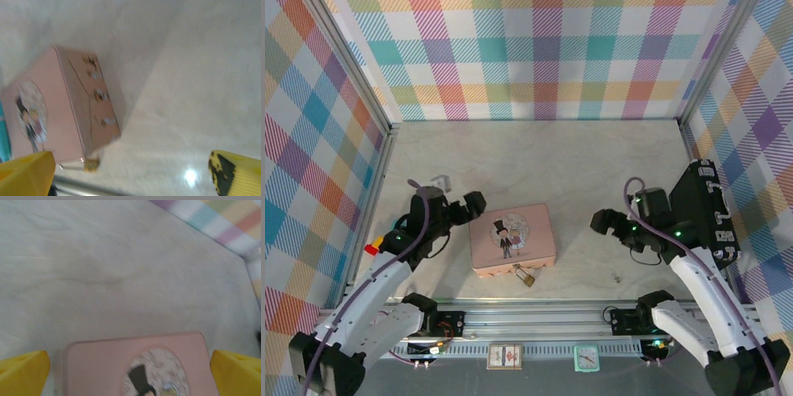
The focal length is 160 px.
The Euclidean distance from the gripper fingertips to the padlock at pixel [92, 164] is twenty-six centimetres.
